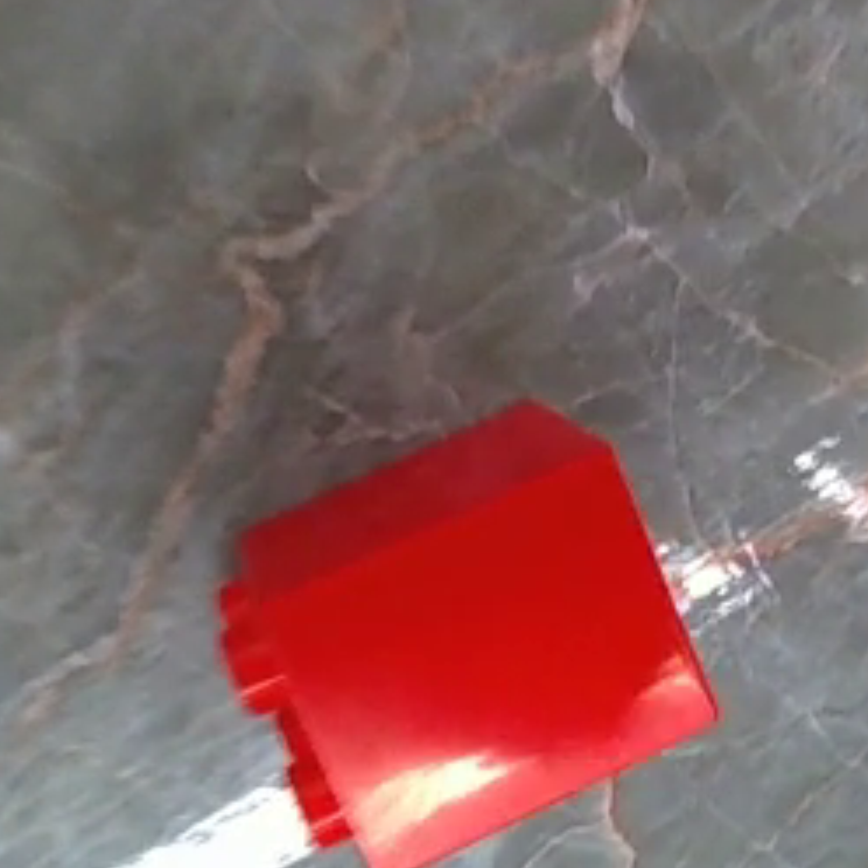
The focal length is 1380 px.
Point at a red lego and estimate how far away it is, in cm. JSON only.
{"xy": [456, 631], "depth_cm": 13.2}
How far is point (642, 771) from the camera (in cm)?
17.2
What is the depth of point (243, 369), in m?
0.16
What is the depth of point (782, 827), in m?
0.18
